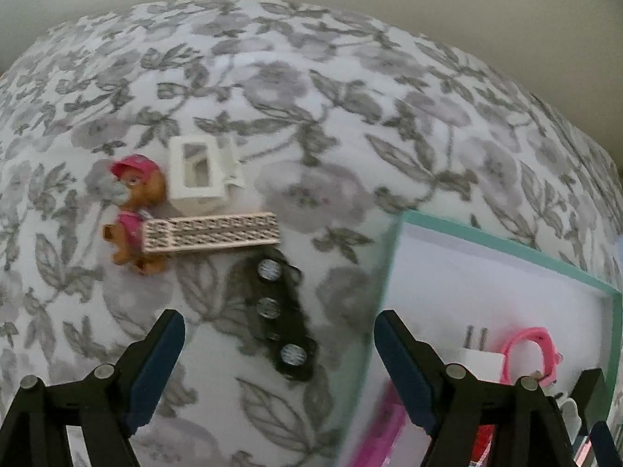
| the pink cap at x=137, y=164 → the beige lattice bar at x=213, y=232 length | 0.072 meters |
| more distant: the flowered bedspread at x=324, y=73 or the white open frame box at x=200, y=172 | The flowered bedspread |
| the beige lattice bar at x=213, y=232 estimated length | 0.081 meters |
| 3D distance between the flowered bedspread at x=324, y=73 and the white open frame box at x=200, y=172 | 0.157 meters |
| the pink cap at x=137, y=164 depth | 0.168 meters |
